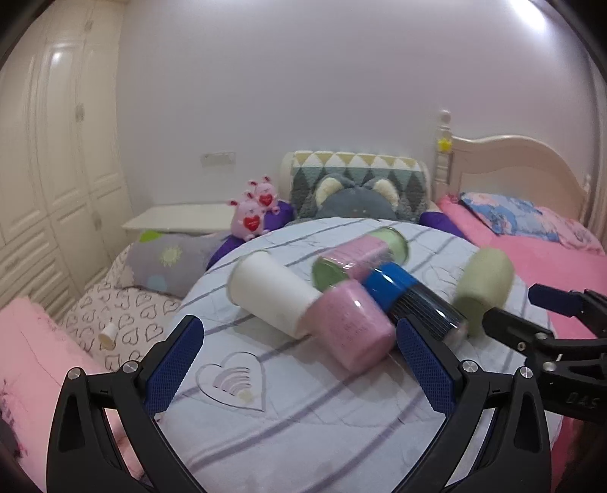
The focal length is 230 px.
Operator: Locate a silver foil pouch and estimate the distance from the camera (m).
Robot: Silver foil pouch not found.
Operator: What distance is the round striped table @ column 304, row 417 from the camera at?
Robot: About 0.150 m.
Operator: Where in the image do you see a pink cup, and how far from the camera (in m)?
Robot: column 353, row 326, 0.172 m
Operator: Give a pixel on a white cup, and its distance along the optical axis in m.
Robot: column 271, row 294, 0.211 m
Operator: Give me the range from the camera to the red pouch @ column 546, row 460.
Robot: Not visible.
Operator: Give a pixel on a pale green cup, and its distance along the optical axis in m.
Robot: column 483, row 284, 0.192 m
